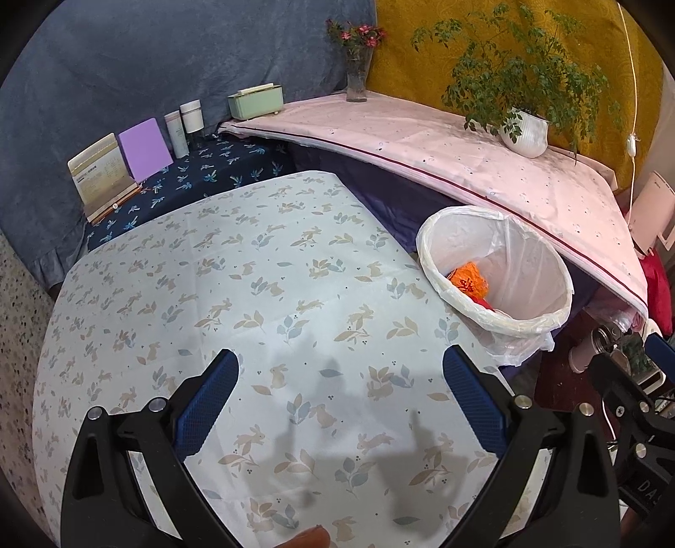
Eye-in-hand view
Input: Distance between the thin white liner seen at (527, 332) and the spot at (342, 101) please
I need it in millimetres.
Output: 1167 mm or so.
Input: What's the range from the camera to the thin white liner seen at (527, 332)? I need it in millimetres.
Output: Approximately 223 mm.
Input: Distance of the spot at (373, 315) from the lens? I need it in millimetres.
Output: I'd estimate 267 mm.
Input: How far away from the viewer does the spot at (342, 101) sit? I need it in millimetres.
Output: That's 998 mm.
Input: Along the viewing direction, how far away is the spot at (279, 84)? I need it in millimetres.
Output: About 902 mm.
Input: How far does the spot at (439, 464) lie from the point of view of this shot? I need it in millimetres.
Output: The spot at (439, 464) sits about 159 mm away.
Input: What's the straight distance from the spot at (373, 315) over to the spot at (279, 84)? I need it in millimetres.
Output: Roughly 1124 mm in a straight line.
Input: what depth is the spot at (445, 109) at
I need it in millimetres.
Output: Somewhere near 897 mm.
